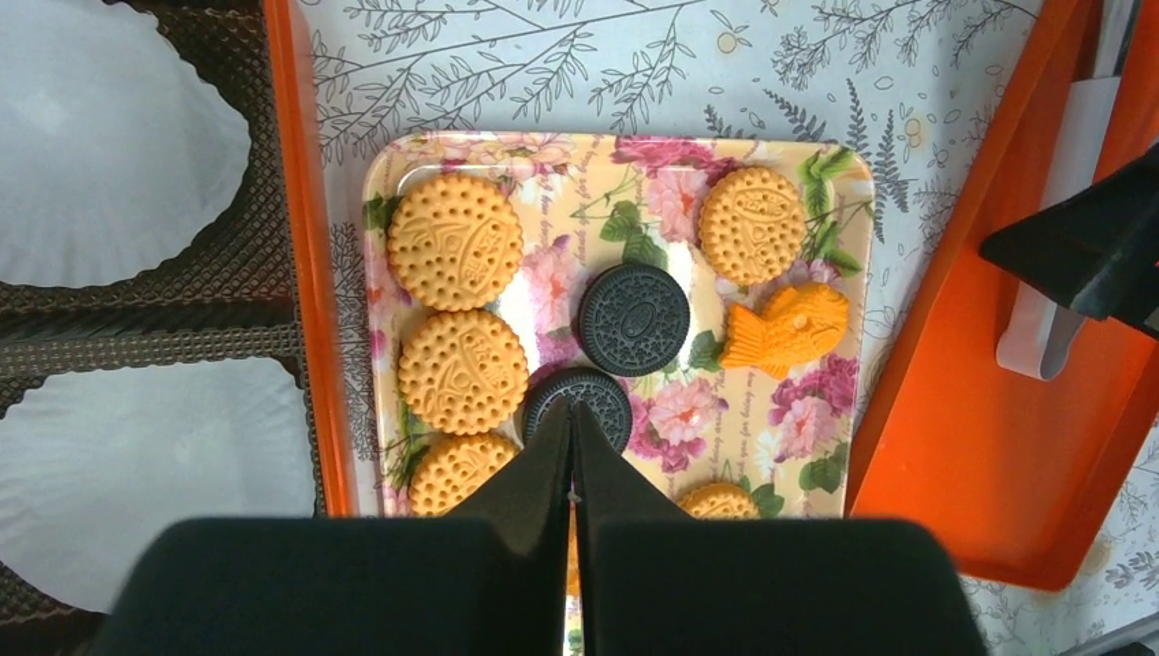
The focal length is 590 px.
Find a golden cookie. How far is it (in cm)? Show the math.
Position in the image: (457, 233)
Endpoints: (455, 174), (455, 309)
Apparent size = 309 - 174 = 135 px
Actual size ~ 4.7 cm
Distance from the camera = focal length * actual size / apparent size = 590 * 4.7 / 135 = 20.5 cm
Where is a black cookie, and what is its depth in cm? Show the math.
Position in the image: (633, 306)
Endpoints: (634, 264), (634, 375)
Apparent size = 375 - 264 = 111 px
Actual size ~ 4.4 cm
Distance from the camera = focal length * actual size / apparent size = 590 * 4.4 / 111 = 23.4 cm
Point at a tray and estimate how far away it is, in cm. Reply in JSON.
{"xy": [995, 451], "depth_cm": 34.1}
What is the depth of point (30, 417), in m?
0.18
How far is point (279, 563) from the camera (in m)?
0.03
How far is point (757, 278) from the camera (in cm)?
24.9
